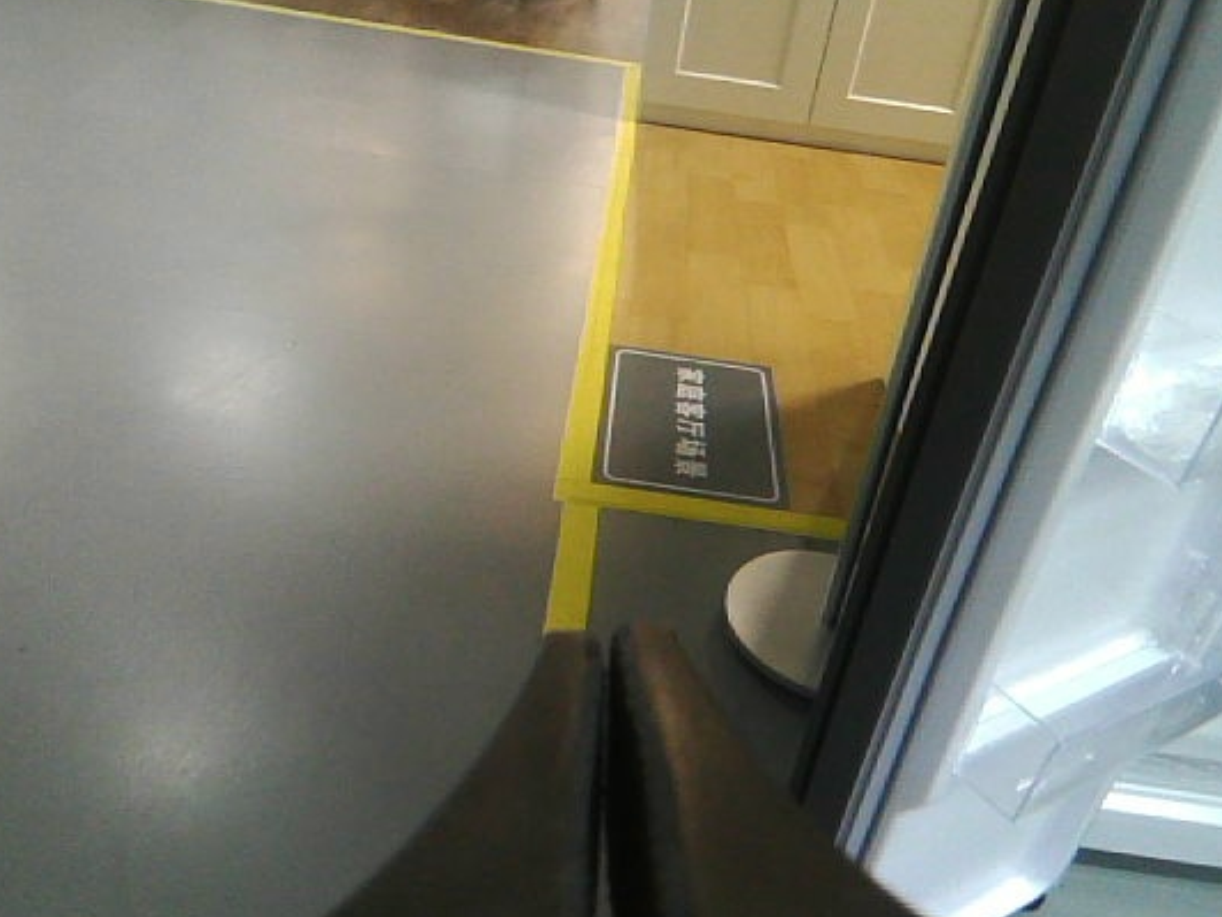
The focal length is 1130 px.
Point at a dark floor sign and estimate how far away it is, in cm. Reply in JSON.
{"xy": [687, 419], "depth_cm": 191.9}
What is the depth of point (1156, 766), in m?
1.219
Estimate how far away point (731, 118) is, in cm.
334.0
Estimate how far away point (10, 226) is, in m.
2.247
